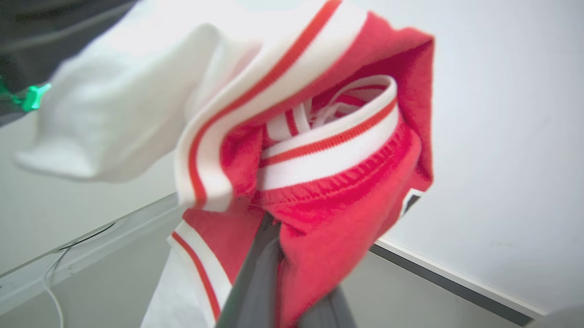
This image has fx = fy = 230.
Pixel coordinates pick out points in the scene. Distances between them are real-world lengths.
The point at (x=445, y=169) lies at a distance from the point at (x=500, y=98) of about 172 mm.
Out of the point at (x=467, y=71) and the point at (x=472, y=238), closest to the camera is the point at (x=467, y=71).
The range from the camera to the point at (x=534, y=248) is 446 mm.
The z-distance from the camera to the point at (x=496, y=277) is 518 mm.
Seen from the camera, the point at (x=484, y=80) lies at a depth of 401 mm.
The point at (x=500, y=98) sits 397 mm from the camera.
